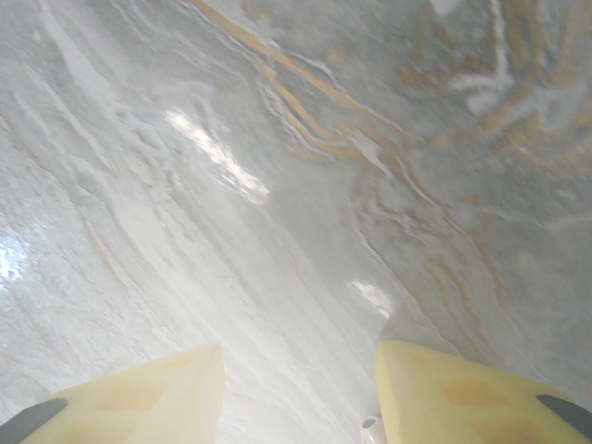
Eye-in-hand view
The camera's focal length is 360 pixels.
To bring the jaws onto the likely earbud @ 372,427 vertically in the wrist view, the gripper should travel 0.027 m down.
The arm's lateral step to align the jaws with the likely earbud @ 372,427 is 0.021 m to the right.
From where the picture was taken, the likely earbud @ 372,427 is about 0.104 m away.
